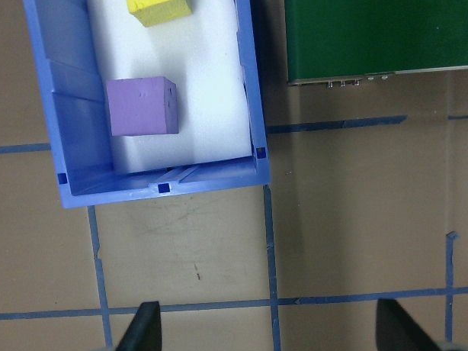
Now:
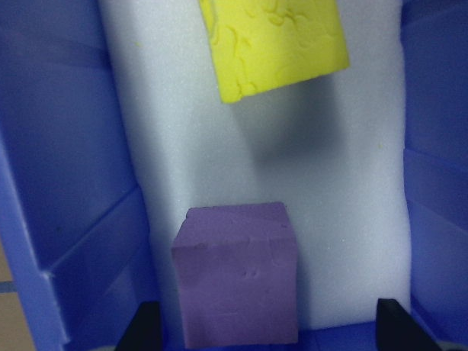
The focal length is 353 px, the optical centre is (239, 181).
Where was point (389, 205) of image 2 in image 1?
[230, 87]
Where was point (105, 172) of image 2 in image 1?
[79, 52]
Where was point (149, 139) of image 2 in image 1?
[105, 47]
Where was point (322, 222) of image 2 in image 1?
[195, 95]
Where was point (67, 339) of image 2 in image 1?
[53, 93]
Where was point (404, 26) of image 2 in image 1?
out of view
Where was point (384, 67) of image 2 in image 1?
[222, 13]
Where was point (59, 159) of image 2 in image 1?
[57, 30]
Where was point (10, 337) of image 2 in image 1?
[21, 182]
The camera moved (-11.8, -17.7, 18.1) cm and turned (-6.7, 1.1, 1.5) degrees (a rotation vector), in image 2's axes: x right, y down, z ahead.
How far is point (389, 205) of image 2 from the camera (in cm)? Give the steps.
Same point in image 1: (230, 87)
Lens distortion: small
With the camera's turn undone = (230, 87) rotated by (6.7, -1.1, -1.5) degrees = (220, 41)
Parallax in x = 220 − 389 = -169 px
Pixels from centre = 220 − 239 = -19 px
Depth = (focal length × move right − pixels from centre × move ahead) ÷ parallax = (353 × (-11.8) − (-19) × 18.1) ÷ (-169) = (-4165.4 − (-343.9)) ÷ (-169) = -3821.5 ÷ (-169) = 22.6 cm
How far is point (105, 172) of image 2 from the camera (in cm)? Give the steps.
Same point in image 1: (79, 52)
Lens distortion: small
With the camera's turn undone = (79, 52) rotated by (6.7, -1.1, -1.5) degrees = (58, 6)
Parallax in y = 6 − 172 = -166 px
Pixels from centre = 6 − 181 = -175 px
Depth = (focal length × move down − pixels from centre × move ahead) ÷ parallax = (353 × (-17.7) − (-175) × 18.1) ÷ (-166) = (-6248.1 − (-3167.5)) ÷ (-166) = -3080.6 ÷ (-166) = 18.6 cm
